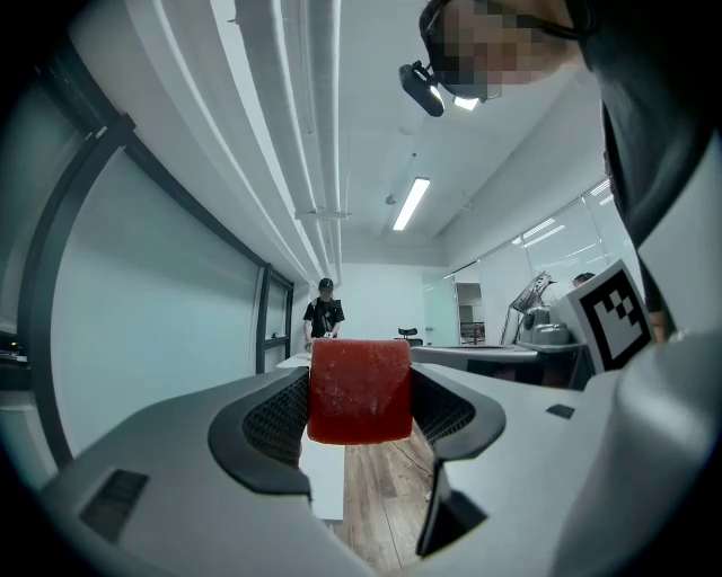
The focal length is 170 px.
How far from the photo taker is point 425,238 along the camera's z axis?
428.0 cm

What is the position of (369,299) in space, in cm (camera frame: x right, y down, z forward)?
(15.6, 26.2, 374.1)

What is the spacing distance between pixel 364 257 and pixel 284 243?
2.557 metres

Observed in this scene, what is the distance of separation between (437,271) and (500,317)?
75.32 inches

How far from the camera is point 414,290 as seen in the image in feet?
12.812

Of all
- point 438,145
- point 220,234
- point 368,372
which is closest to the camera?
point 368,372

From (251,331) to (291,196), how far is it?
4.292 ft

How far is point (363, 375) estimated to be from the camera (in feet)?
0.295

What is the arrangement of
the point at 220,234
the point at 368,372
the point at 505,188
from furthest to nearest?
1. the point at 505,188
2. the point at 220,234
3. the point at 368,372

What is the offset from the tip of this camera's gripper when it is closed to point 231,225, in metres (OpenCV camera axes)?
(-0.901, -0.475, 0.859)

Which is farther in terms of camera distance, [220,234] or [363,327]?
[363,327]

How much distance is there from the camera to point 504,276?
2.434 m

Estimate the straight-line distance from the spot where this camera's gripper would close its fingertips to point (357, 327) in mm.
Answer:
3558

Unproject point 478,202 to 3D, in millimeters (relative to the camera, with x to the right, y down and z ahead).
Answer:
(2308, -1691, 2807)

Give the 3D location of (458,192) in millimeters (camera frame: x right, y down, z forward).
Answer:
(1775, -1763, 2682)

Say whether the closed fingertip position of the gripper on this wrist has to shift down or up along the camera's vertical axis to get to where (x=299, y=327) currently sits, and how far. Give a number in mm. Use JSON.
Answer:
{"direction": "down", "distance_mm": 563}

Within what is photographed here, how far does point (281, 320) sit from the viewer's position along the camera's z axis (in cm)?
232.1

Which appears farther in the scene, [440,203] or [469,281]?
[469,281]

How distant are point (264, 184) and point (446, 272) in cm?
424.2

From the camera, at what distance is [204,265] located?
87.9cm

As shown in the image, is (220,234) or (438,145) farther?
(438,145)

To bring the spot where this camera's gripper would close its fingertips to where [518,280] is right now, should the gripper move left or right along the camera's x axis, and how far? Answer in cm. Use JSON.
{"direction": "right", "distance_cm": 245.6}

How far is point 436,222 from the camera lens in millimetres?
3717

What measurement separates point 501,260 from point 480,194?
1.393 metres

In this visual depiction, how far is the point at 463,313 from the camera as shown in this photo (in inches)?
150.48

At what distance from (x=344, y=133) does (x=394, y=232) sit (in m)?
2.791

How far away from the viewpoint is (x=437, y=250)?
166.64 inches
